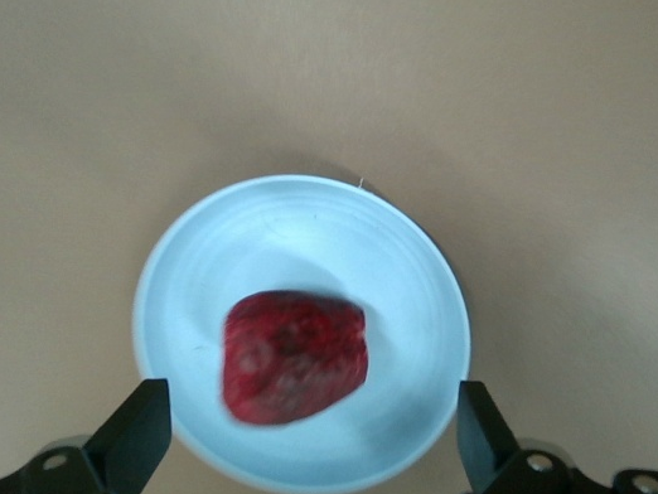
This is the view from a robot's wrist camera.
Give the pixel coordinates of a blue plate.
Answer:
(301, 231)
